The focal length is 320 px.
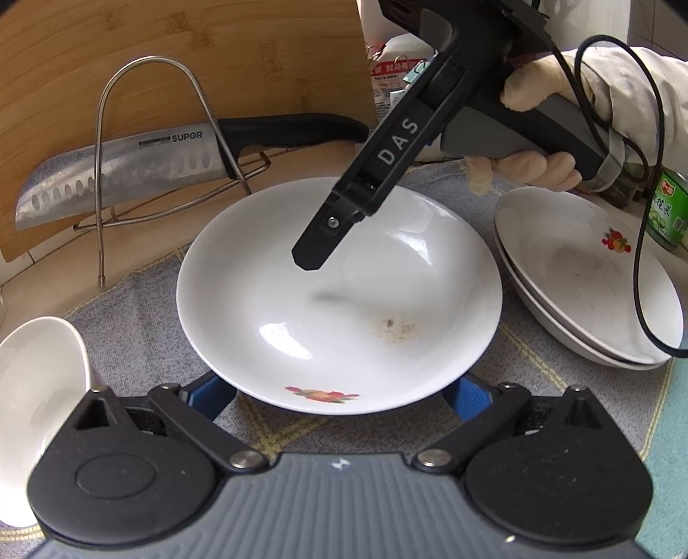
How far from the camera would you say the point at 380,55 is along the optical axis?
0.973ft

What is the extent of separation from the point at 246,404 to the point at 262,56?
0.819ft

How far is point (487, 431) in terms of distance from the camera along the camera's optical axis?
0.226 feet

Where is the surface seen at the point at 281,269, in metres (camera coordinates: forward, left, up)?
(0.187, 0.035, 0.012)

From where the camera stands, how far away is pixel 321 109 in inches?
9.64

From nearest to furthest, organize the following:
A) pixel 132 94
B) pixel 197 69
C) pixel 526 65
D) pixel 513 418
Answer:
pixel 513 418, pixel 526 65, pixel 132 94, pixel 197 69

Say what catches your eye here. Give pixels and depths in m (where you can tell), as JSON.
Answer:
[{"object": "white deep plate", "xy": [340, 301], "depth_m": 0.175}, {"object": "green jar", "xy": [667, 210]}, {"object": "wire rack", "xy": [99, 179]}, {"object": "cleaver", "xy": [121, 172], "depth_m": 0.175}]

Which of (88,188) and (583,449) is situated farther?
(88,188)

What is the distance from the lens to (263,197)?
20.0 centimetres

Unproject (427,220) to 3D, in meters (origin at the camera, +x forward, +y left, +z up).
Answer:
(0.197, -0.056, 0.044)

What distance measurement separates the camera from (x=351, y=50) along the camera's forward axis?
235 millimetres

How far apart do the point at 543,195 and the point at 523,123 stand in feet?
0.373

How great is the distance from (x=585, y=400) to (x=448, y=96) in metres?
0.119

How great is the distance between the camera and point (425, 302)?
0.169 metres

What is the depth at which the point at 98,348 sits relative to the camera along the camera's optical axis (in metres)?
0.164

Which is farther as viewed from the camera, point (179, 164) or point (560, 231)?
point (560, 231)

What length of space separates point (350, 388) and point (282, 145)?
18.3cm

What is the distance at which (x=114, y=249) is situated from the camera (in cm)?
23.2
